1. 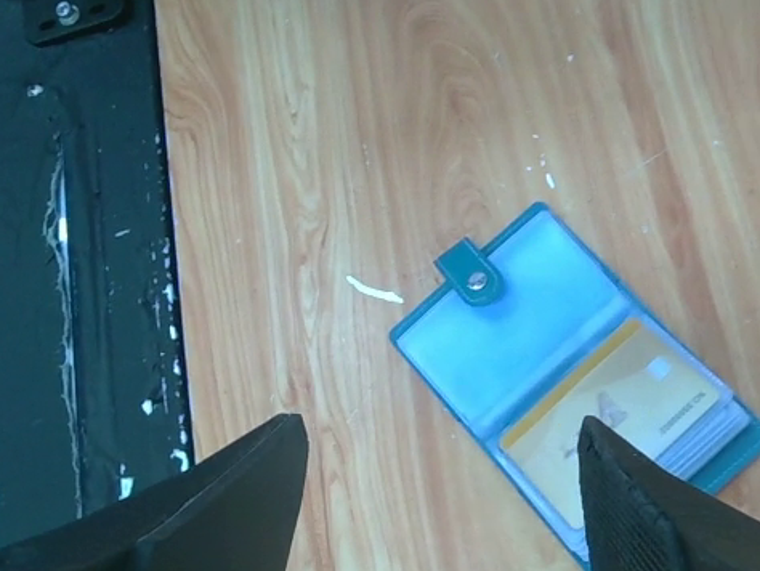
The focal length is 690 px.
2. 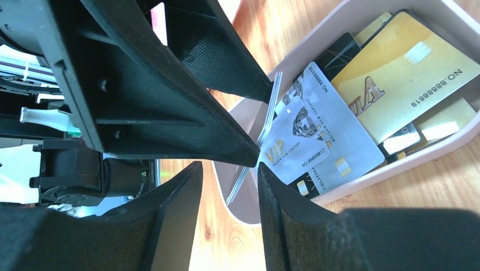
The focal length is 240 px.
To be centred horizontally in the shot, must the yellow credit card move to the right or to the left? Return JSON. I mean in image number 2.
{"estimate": "left"}
